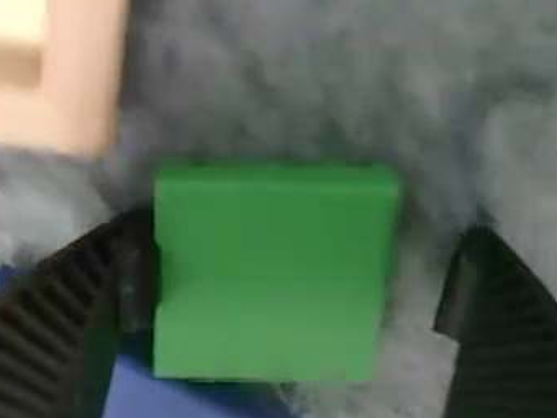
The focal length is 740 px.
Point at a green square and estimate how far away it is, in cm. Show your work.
Pixel: (274, 253)
Edges: (163, 272), (388, 275)
Apparent size = sqrt((388 - 163)**2 + (275 - 272)**2) = 225 px
True size ~ 3.5 cm
Distance from the camera = focal length * true size / apparent size = 740 * 3.5 / 225 = 11.5 cm
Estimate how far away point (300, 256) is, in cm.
11.4
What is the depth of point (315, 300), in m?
0.12
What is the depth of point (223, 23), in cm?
10.3
